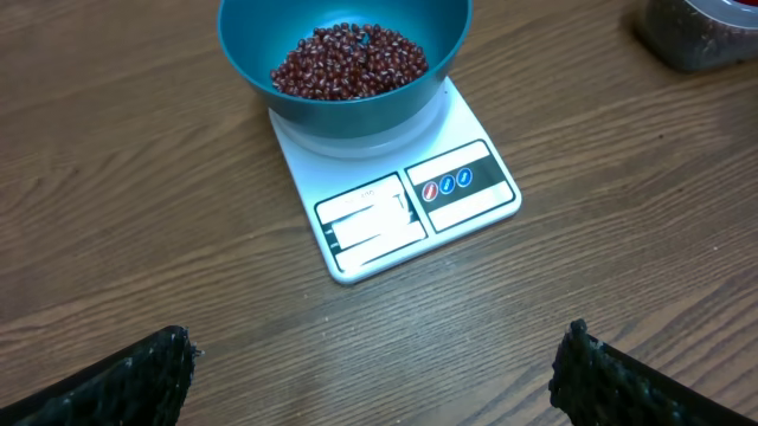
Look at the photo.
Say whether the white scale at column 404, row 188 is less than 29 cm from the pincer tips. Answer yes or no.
Yes.
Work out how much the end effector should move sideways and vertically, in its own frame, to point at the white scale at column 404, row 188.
Right 1.8 cm and down 3.7 cm.
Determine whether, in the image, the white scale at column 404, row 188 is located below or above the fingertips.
Above.
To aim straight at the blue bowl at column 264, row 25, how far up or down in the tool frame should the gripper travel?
Up 7.3 cm.
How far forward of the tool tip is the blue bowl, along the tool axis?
Around 25.2 cm.
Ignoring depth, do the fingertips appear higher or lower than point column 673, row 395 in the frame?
Higher.
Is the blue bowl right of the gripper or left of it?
Left.
